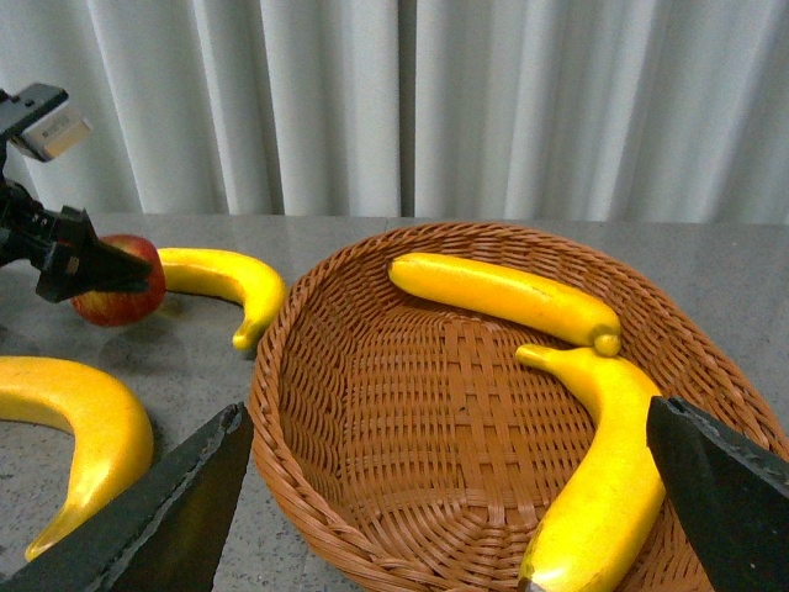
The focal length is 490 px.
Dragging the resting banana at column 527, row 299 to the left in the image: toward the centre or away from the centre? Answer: toward the centre
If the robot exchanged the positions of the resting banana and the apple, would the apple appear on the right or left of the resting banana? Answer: right
